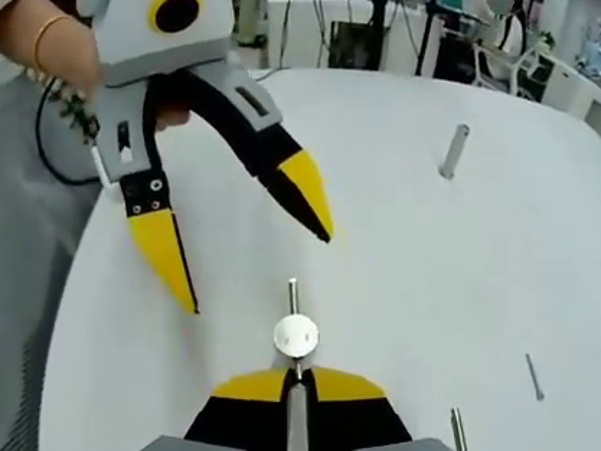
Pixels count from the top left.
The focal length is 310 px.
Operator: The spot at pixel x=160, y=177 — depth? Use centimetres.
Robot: approx. 12.9 centimetres
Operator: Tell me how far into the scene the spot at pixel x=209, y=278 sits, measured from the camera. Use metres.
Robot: approx. 0.211 metres
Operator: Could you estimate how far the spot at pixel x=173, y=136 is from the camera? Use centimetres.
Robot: approx. 34.2 centimetres
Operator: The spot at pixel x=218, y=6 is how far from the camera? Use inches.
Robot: approx. 4.8 inches
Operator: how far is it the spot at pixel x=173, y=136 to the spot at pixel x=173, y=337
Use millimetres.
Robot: approx. 257 millimetres
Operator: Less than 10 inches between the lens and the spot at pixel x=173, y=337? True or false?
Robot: true
